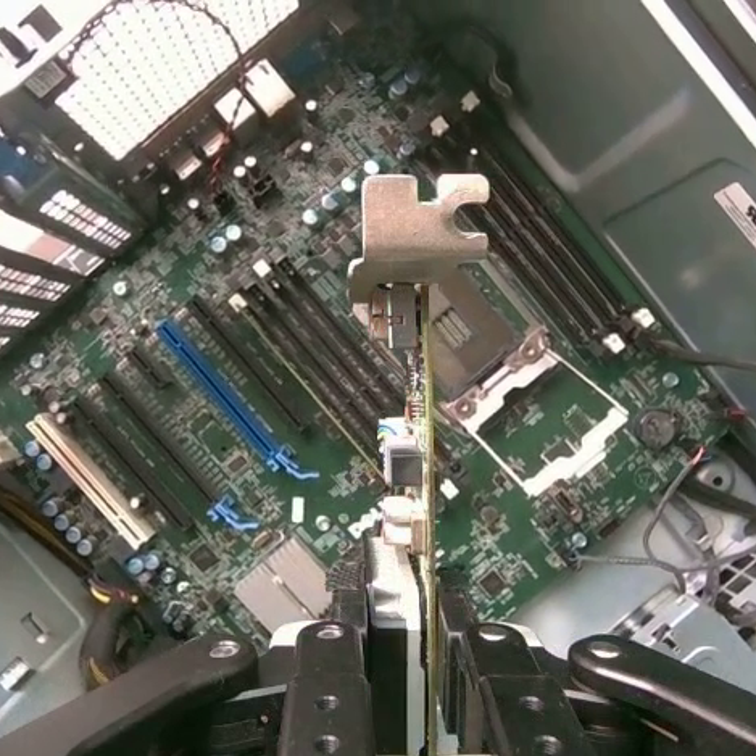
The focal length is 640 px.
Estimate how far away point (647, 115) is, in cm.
24.5
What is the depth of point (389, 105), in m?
0.335
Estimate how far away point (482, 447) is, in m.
0.316
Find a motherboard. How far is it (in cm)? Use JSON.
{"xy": [200, 418], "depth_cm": 33.9}
